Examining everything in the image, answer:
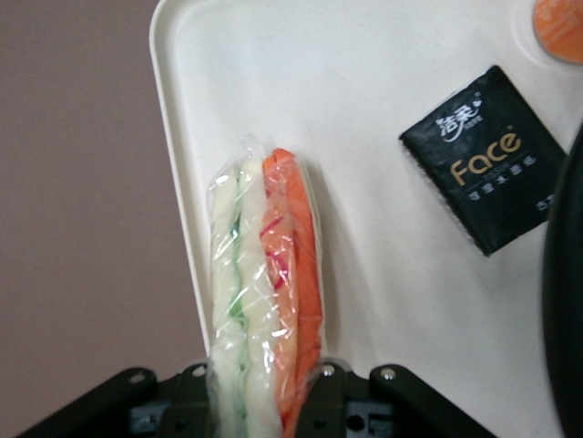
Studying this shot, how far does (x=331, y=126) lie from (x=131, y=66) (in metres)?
0.137

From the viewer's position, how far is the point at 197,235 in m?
0.223

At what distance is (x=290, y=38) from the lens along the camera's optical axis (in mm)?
199

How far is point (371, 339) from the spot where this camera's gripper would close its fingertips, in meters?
0.078

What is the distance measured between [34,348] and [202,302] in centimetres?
15.7

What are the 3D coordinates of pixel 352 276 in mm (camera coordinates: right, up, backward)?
(34, -33, -206)

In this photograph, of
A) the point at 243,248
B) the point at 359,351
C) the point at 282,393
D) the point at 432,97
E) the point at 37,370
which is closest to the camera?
the point at 282,393

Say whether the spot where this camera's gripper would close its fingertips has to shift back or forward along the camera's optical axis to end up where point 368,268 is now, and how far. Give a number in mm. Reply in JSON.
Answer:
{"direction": "forward", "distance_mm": 48}

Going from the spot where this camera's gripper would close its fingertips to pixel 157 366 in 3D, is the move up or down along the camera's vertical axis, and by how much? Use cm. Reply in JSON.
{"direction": "down", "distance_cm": 5.0}

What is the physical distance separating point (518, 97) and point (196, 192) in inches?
7.04

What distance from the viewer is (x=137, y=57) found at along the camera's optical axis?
0.735 ft

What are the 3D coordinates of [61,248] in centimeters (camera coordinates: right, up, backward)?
(-17.0, -2.1, -25.2)

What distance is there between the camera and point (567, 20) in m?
0.163

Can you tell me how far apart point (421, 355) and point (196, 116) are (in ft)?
0.644

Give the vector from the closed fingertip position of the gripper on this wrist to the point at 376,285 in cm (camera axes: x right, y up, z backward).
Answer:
(5.7, 1.5, -4.8)

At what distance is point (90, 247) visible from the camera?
247 millimetres

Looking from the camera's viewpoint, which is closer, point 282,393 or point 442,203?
point 282,393

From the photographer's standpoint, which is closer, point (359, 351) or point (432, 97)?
point (432, 97)

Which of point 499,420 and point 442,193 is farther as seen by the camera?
point 499,420

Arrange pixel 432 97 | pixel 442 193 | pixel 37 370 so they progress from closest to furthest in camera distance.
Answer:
pixel 442 193 < pixel 432 97 < pixel 37 370

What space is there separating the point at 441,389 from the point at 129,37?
289 mm

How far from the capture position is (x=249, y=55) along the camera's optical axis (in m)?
0.205

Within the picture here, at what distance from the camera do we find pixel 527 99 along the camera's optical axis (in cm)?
17.6

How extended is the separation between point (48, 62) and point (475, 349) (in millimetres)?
328

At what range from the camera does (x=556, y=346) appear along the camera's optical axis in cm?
15.7

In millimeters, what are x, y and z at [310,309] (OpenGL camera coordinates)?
(5, -33, -129)

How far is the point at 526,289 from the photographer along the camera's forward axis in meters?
0.186
